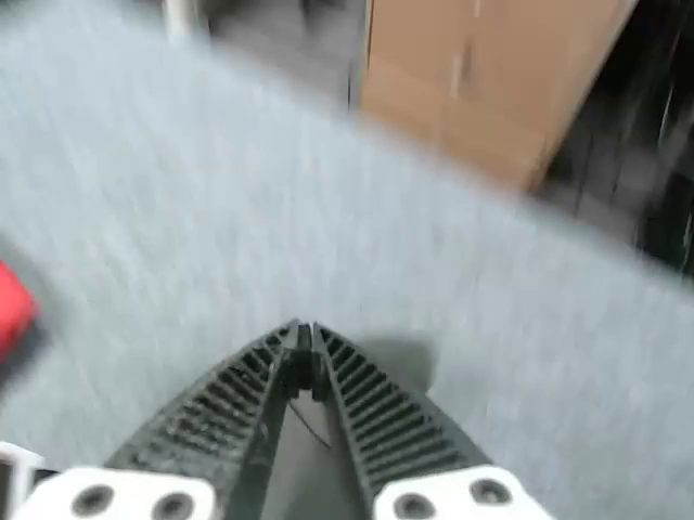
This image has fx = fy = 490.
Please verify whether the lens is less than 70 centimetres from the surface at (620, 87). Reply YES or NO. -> NO
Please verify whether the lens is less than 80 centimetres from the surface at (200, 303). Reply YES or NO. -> YES
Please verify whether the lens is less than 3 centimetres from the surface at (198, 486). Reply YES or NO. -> NO
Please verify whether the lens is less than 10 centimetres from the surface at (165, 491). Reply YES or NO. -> YES
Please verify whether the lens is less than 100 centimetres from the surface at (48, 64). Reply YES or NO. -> YES
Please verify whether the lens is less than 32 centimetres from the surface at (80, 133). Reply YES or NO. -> NO
